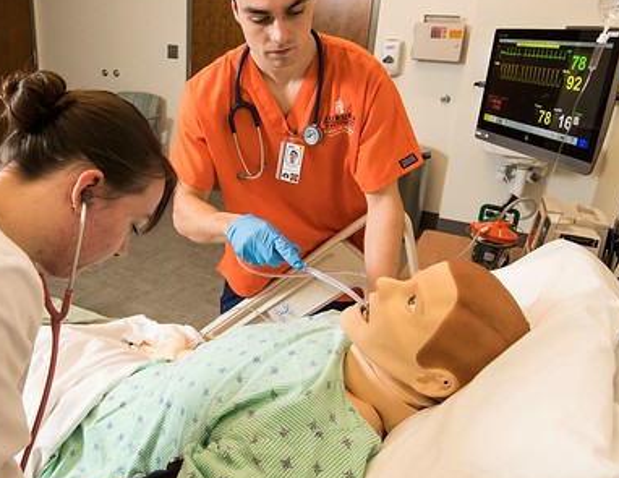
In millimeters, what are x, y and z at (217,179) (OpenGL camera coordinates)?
(-272, 174, -1708)

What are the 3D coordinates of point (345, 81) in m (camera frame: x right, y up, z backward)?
(0.10, 0.42, -1.60)

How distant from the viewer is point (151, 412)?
113 centimetres

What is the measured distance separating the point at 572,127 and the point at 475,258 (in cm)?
57

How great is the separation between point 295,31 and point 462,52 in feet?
9.62

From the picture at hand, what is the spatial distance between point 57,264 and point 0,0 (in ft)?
18.0

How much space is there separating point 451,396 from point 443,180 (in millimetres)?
3406

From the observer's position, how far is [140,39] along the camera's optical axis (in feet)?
17.3

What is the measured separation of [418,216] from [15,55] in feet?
13.5

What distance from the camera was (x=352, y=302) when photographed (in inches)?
66.6

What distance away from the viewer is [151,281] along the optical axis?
11.8ft

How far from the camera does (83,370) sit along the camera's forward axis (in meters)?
1.38

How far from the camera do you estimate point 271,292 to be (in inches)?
67.5

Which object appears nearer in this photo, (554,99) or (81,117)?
(81,117)

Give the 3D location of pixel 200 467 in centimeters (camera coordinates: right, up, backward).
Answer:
(-18, -38, -92)

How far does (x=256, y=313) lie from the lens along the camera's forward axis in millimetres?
1724

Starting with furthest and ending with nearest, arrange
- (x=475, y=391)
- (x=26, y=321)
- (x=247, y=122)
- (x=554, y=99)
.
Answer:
(x=554, y=99), (x=247, y=122), (x=475, y=391), (x=26, y=321)

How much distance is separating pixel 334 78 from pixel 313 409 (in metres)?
0.93

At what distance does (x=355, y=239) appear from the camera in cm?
176

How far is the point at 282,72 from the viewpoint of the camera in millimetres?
1585

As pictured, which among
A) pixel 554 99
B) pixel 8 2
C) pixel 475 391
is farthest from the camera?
pixel 8 2

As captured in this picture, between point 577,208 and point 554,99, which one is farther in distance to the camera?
point 554,99

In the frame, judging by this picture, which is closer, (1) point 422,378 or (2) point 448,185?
(1) point 422,378
